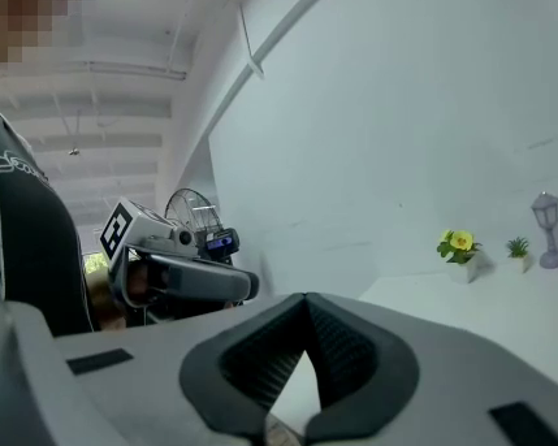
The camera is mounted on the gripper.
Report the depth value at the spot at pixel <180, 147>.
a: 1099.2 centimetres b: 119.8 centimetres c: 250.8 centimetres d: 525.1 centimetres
c
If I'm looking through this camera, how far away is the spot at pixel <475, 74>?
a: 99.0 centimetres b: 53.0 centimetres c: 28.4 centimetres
c
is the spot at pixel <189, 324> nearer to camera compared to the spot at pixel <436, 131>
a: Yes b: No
a
